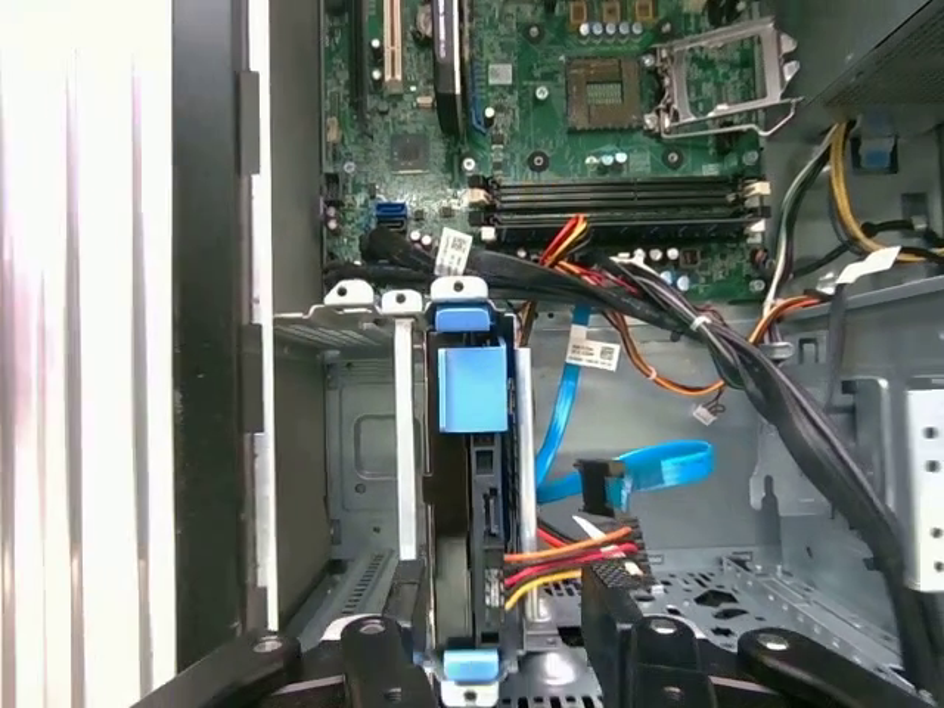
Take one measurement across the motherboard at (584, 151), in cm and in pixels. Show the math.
Physical span ~ 24.2 cm
Endpoints: (325, 151), (760, 151)
Apparent span = 760 - 325 = 435 px
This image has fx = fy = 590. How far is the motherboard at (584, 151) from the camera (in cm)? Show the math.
Distance from the camera = focal length * physical span / apparent span = 590 * 24.2 / 435 = 32.8 cm
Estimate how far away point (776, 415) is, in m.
0.225
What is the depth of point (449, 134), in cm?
32.5
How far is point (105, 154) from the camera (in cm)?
34.4
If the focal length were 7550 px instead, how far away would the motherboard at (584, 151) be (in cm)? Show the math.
Distance from the camera = focal length * physical span / apparent span = 7550 * 24.2 / 435 = 420.0 cm
